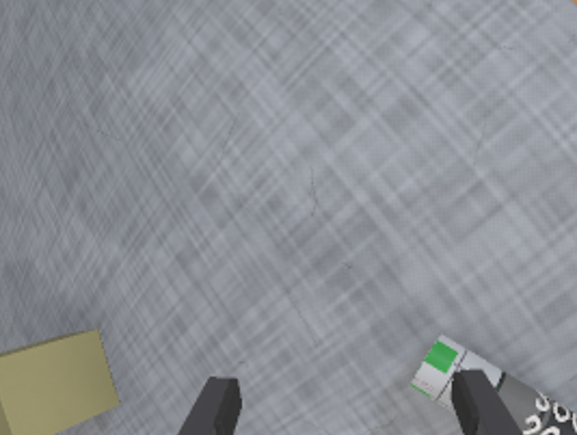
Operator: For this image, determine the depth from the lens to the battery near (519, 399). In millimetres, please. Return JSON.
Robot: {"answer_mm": 113}
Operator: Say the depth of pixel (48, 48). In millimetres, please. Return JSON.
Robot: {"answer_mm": 283}
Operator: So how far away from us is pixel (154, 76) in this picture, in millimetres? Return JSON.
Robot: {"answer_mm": 217}
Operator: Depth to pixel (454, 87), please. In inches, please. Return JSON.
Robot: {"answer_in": 5.5}
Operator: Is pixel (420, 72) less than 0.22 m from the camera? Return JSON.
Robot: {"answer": true}
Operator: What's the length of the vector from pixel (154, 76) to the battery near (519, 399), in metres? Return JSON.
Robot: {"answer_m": 0.221}
